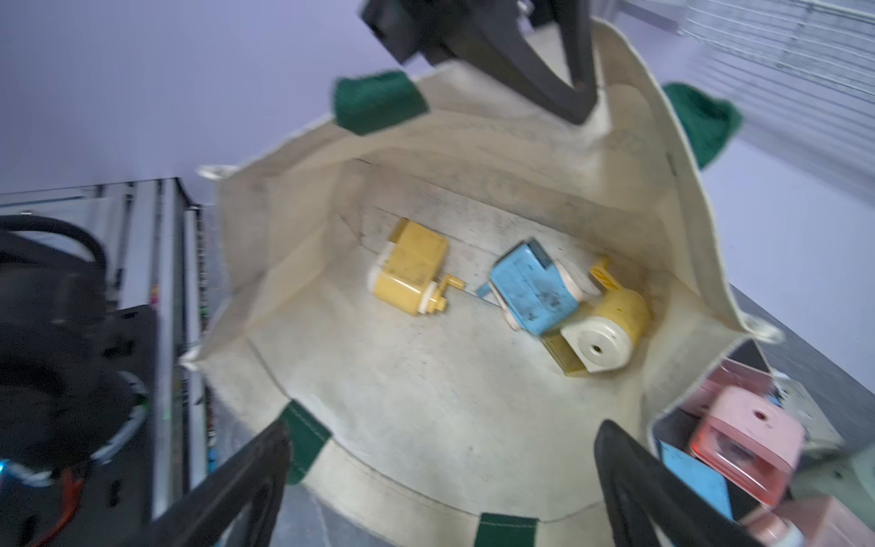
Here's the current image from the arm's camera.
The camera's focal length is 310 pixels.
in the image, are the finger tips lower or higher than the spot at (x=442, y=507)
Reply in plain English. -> In the image, the finger tips appear higher than the spot at (x=442, y=507).
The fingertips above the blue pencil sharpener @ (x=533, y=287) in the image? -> No.
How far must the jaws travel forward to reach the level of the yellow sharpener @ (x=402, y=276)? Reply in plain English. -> Approximately 22.0 centimetres.
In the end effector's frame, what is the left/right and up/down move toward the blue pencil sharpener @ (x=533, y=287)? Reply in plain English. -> The gripper should go 9.3 centimetres to the right and 6.6 centimetres down.
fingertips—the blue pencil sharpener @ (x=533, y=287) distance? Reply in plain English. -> Close to 23.3 centimetres.
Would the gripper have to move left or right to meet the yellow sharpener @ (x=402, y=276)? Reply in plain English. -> The answer is left.
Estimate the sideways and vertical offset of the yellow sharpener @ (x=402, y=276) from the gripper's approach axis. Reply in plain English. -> To center the yellow sharpener @ (x=402, y=276) on the tool axis, the gripper moves 4.0 centimetres to the left and 6.3 centimetres down.
